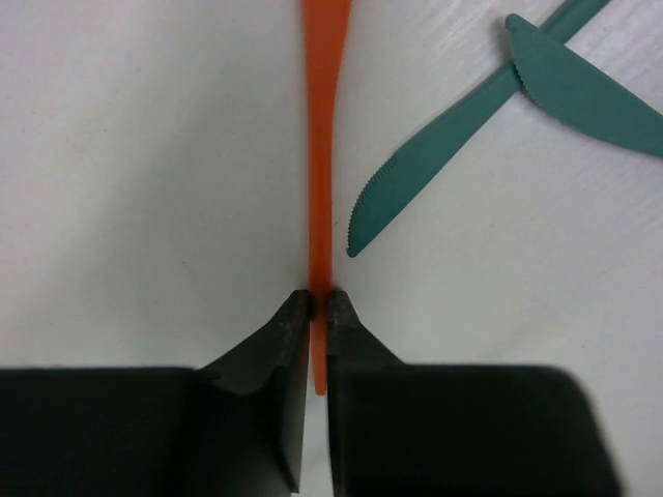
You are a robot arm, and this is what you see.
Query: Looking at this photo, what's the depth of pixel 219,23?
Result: 9.9 centimeters
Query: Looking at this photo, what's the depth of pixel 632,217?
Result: 12.7 centimeters
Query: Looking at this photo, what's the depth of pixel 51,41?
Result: 10.2 centimeters
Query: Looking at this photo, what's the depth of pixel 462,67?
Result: 10.3 centimeters
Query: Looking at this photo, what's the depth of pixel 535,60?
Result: 10.0 centimeters
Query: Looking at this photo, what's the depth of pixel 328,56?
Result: 10.1 centimeters
